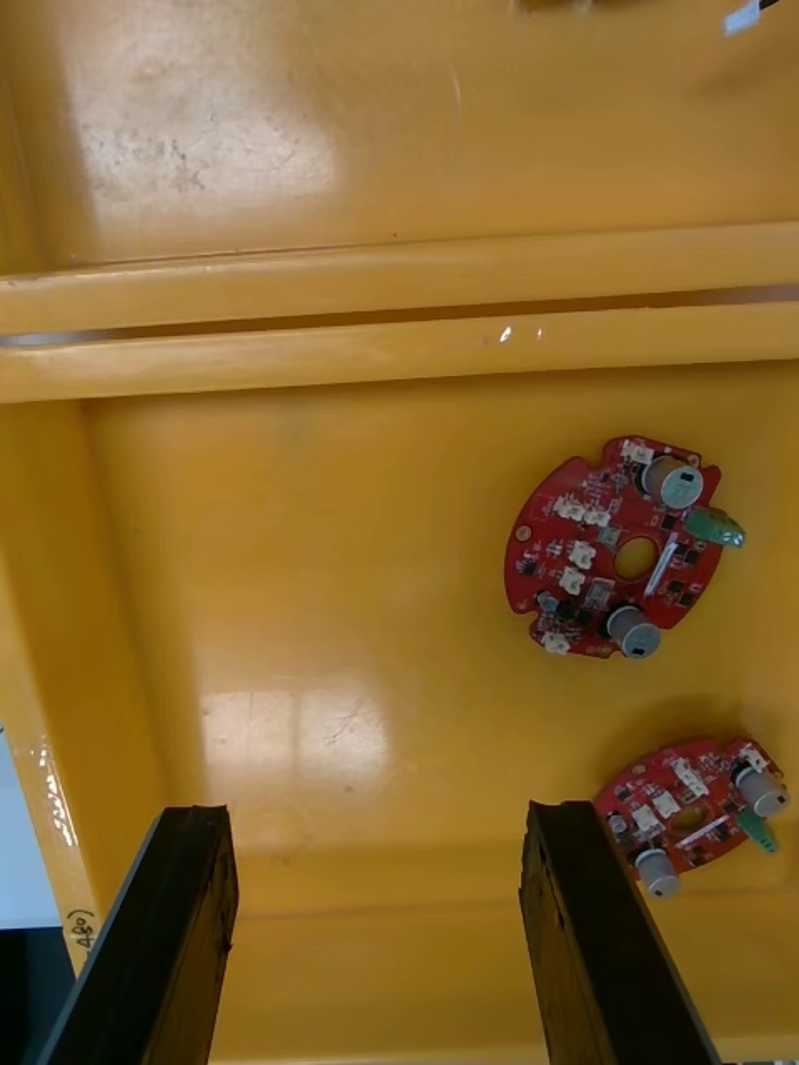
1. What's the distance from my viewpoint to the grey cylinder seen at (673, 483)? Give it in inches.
9 inches or so.
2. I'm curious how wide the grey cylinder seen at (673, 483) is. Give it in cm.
It's about 2 centimetres across.
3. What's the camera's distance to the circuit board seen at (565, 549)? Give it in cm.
The camera is 25 centimetres from the circuit board seen at (565, 549).
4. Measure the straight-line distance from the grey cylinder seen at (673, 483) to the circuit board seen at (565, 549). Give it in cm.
That's roughly 5 centimetres.
